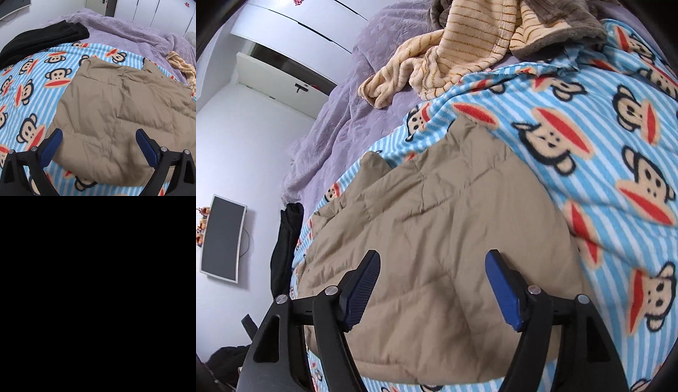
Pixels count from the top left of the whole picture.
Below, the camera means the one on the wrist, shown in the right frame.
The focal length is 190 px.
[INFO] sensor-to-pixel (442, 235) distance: 169mm.
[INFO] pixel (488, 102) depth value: 214mm.
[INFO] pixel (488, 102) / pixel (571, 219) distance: 180mm.
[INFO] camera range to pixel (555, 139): 148mm.
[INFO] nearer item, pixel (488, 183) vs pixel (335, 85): Pixel (488, 183).
